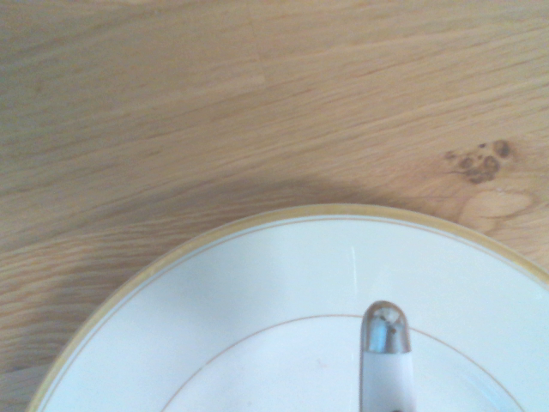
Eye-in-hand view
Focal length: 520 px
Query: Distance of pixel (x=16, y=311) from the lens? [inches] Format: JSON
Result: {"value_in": 9.0}
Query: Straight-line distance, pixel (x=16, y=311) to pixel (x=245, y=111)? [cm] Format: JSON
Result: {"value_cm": 13.3}
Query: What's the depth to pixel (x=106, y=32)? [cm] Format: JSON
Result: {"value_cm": 22.4}
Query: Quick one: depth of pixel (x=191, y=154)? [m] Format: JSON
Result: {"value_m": 0.228}
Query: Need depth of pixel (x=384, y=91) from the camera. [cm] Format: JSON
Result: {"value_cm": 23.1}
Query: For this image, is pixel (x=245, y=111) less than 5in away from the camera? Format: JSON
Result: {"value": false}
